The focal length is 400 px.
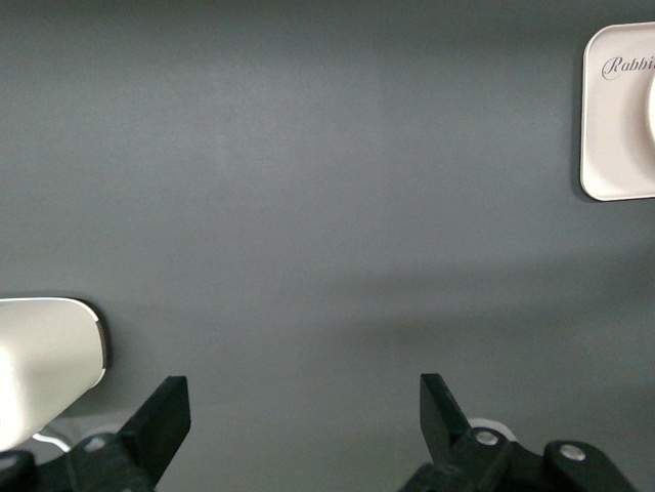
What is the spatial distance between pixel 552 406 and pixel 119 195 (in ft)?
2.26

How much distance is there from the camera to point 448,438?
0.12m

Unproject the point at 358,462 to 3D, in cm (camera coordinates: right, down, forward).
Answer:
(4.3, 32.2, 59.9)

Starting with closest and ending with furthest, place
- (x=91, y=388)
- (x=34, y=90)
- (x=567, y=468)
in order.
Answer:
(x=567, y=468) < (x=34, y=90) < (x=91, y=388)

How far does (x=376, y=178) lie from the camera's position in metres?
0.53

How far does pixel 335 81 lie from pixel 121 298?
414 millimetres

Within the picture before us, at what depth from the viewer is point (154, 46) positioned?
1.632 feet

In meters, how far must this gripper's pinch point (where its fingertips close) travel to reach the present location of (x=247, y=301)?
0.41

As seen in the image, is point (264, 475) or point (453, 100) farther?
point (264, 475)

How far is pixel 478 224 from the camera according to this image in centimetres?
54.3

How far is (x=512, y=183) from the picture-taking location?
535 millimetres

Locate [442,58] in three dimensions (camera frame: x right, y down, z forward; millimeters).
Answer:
(144, -246, 507)

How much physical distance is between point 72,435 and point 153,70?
53.3 centimetres

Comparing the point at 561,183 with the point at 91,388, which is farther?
the point at 91,388

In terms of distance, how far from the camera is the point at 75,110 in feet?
1.67

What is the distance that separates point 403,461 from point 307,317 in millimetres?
272

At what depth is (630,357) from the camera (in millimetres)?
578

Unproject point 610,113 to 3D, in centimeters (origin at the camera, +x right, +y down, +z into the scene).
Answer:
(36.8, -18.0, 51.7)

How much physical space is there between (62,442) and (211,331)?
0.28m

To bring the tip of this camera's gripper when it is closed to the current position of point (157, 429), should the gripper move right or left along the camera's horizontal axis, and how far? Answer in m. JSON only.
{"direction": "left", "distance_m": 0.044}

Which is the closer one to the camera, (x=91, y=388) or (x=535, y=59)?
(x=535, y=59)

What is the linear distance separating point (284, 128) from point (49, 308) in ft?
1.26

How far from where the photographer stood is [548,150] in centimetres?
52.8

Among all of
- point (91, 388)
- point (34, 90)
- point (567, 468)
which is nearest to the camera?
point (567, 468)

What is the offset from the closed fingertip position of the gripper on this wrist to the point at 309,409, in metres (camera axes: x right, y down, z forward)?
(-0.021, 0.172, 0.418)

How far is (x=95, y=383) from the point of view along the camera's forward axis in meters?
0.55

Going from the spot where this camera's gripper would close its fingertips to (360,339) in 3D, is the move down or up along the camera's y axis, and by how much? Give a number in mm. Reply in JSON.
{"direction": "down", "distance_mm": 65}
